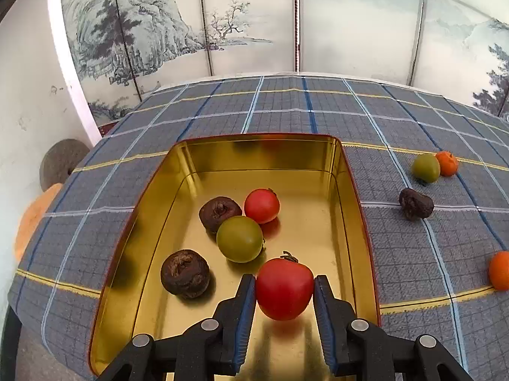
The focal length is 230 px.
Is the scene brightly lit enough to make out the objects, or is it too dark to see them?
Bright enough to see
How far away does the small red tomato at (262, 205) sit from the point where this was shot? Use a full sentence.
The distance between the lens and the small red tomato at (262, 205) is 19.3 cm.
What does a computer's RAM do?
It temporarily holds the data and programs the computer is currently using.
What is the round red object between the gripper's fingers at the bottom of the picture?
A tomato
For the green fruit at (240, 238), is its width over 7 cm?
nope
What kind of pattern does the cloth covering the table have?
It has a plaid pattern of crossing lines.
